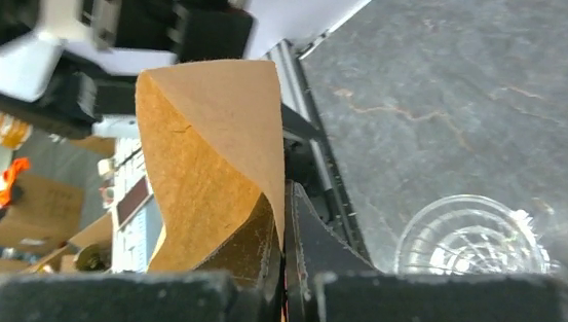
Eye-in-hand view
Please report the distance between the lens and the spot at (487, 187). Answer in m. That's 0.532 m.
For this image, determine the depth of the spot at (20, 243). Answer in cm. I'd say 293.4 cm.
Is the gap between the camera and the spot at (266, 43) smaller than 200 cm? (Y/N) Y
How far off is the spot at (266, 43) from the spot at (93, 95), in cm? Estimated: 70.2 cm.
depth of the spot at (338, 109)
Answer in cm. I'd estimate 73.4 cm.
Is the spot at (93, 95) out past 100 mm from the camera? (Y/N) Y
